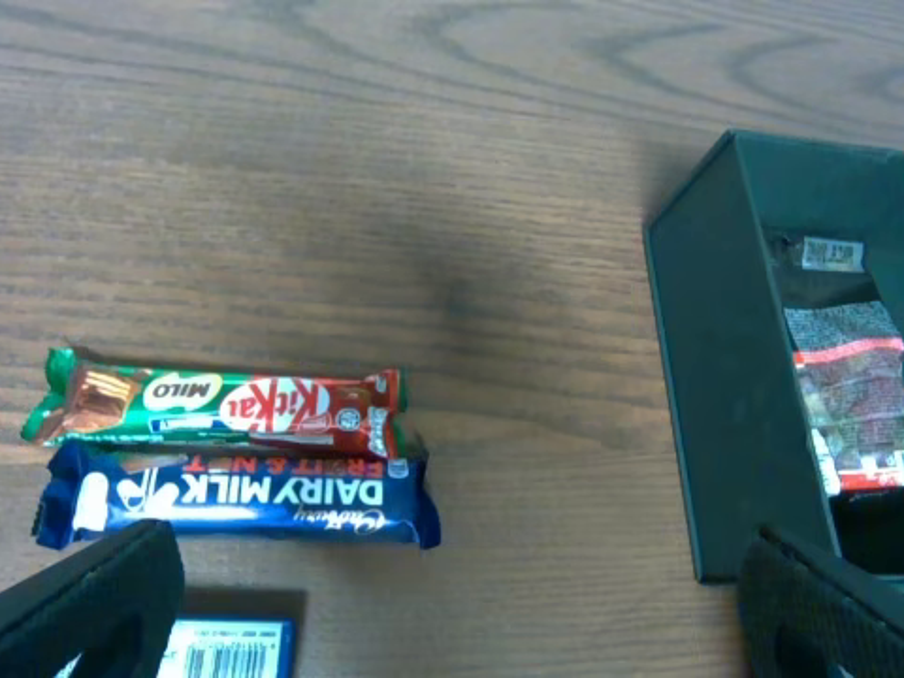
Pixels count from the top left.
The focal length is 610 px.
From the camera's view, is it untrue that the KitKat bar @ (x=113, y=403) is not to the left of the barcode packet @ (x=878, y=449)? Answer in JSON. Answer: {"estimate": "yes"}
For 'the gripper does not have the KitKat bar @ (x=113, y=403) on its ___ side' to be accurate in the camera view, which word goes in the blank, right or left? Answer in JSON. Answer: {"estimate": "right"}
If the robot finishes with the barcode packet @ (x=878, y=449) and moves on to the blue-wrapped chocolate bar @ (x=347, y=500), is its sideways motion in the image to the left or right? Answer in JSON. Answer: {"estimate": "left"}
